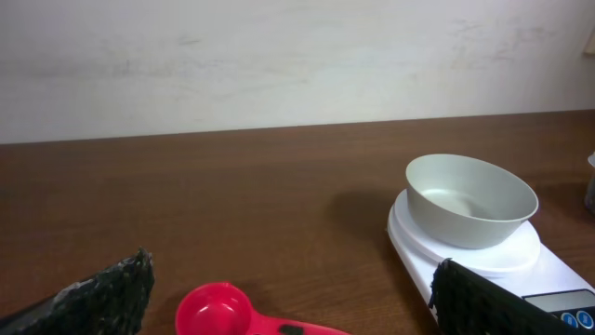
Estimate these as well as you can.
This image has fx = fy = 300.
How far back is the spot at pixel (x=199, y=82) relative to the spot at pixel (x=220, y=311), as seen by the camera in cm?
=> 30.1 cm
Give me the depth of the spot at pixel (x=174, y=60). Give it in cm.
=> 52.9 cm
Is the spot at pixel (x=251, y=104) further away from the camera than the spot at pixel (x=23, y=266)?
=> yes
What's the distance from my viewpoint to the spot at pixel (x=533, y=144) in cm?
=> 58.5 cm
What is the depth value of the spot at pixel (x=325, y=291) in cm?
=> 28.9 cm
